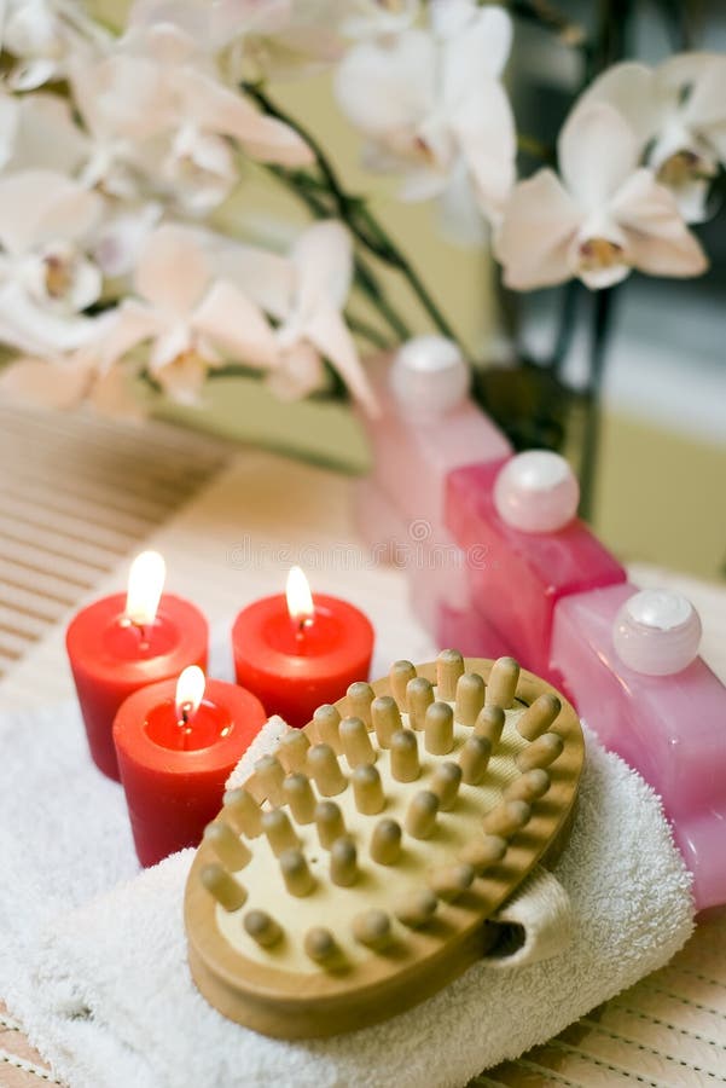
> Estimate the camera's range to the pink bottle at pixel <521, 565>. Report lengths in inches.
22.9 in.
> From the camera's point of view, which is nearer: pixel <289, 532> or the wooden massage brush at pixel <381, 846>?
The wooden massage brush at pixel <381, 846>.
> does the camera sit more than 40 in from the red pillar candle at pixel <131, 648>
No.
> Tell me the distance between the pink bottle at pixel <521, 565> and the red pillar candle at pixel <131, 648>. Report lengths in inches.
4.5 in.
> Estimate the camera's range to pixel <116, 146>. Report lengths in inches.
24.6 in.
